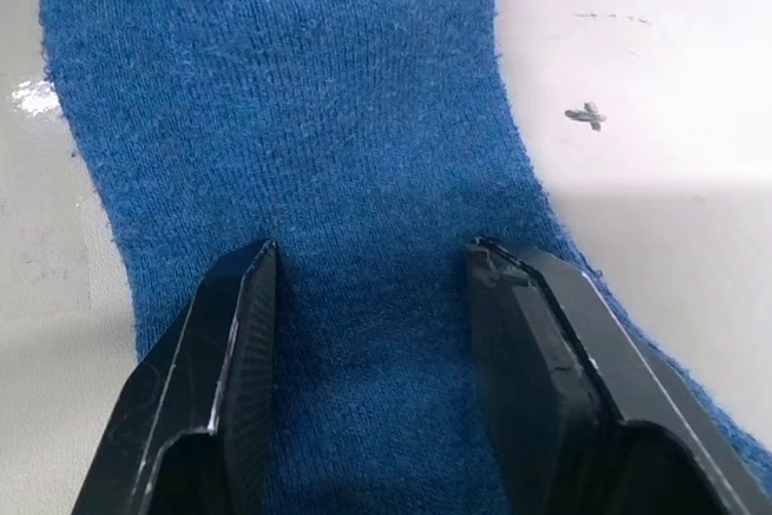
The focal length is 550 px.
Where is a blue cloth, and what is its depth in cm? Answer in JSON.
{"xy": [269, 44], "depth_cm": 9.8}
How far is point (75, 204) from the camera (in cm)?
10.2
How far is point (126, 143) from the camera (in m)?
0.097
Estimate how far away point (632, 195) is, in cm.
10.8
